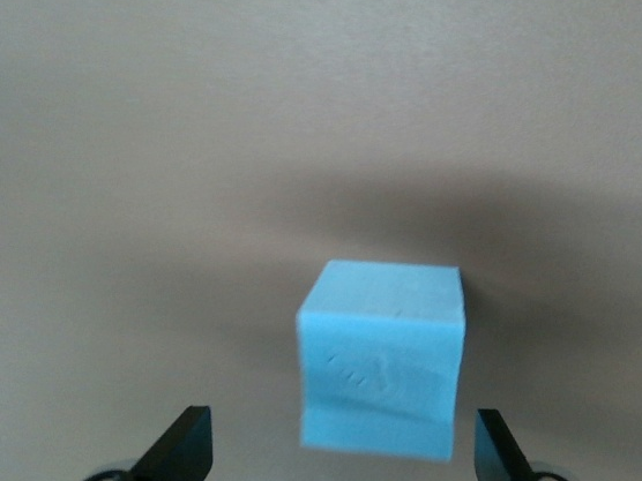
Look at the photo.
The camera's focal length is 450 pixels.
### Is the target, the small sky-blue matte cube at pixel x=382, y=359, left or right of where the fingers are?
Should be right.

